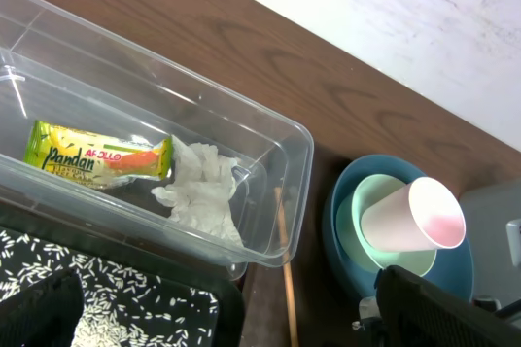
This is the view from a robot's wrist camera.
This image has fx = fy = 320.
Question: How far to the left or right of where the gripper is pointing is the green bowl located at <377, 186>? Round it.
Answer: right: 7 in

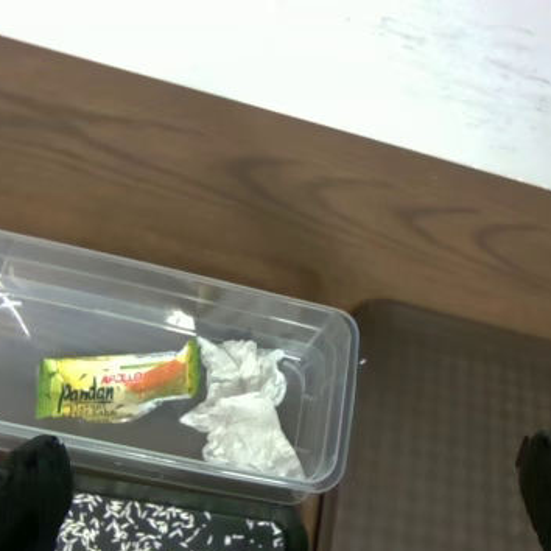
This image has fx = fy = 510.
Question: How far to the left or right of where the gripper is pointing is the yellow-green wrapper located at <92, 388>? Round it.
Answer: left: 6 in

